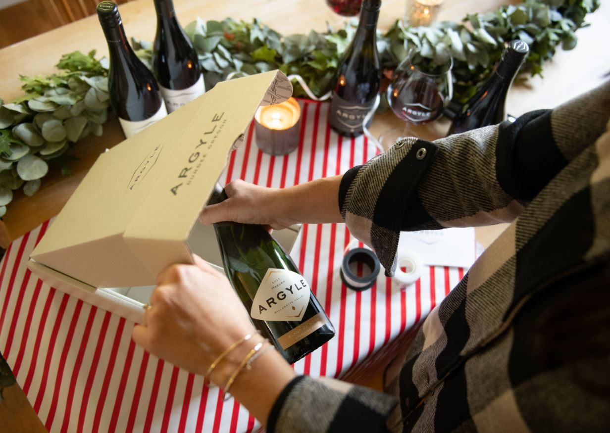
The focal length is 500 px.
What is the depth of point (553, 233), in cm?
40.8
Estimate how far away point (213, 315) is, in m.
0.450
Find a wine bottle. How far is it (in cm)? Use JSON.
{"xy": [271, 288], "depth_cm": 58.2}
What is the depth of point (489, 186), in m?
0.501
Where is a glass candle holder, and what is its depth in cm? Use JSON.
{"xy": [278, 127], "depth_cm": 76.5}
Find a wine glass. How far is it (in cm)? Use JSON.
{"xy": [418, 94], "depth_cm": 77.7}
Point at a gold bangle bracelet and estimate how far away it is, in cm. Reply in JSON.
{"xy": [240, 367], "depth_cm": 44.9}
